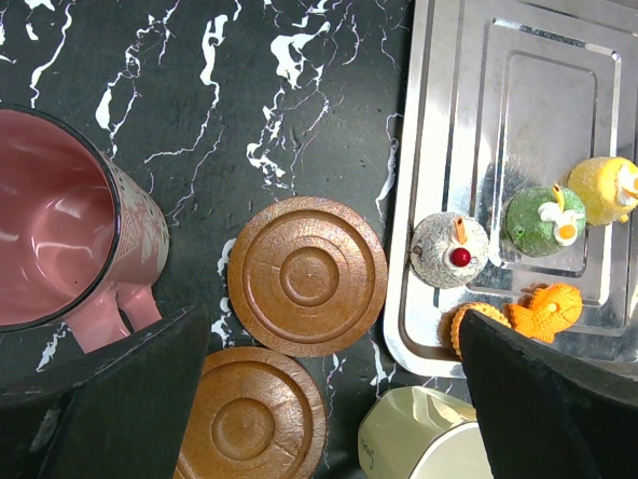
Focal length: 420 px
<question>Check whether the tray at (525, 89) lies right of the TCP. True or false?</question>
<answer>True</answer>
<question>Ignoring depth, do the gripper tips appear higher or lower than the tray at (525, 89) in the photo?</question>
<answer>In the photo, the gripper tips appear lower than the tray at (525, 89).</answer>
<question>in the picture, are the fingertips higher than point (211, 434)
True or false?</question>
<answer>True.</answer>
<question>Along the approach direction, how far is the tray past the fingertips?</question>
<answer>That'd be 0.247 metres.</answer>
